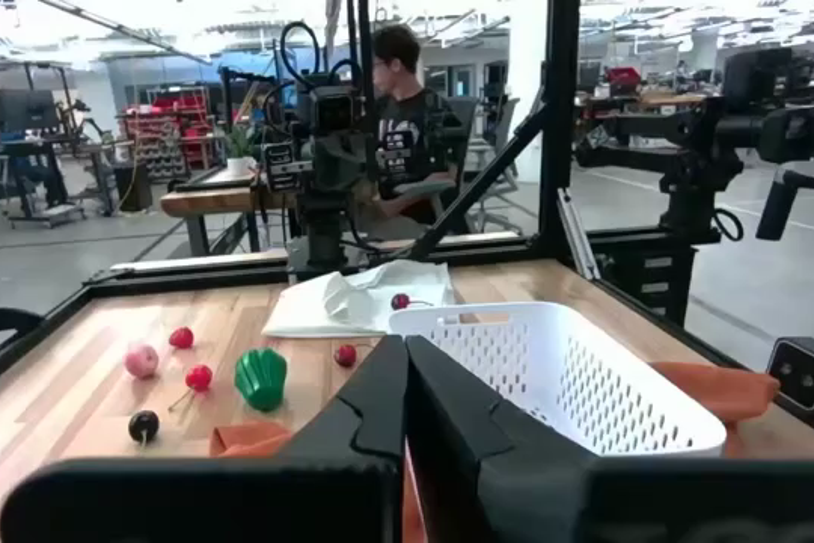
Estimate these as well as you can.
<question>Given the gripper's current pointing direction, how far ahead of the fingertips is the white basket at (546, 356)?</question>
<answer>25.7 cm</answer>
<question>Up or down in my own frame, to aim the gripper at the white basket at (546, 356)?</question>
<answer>Down</answer>
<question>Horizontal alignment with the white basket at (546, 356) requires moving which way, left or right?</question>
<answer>Right</answer>
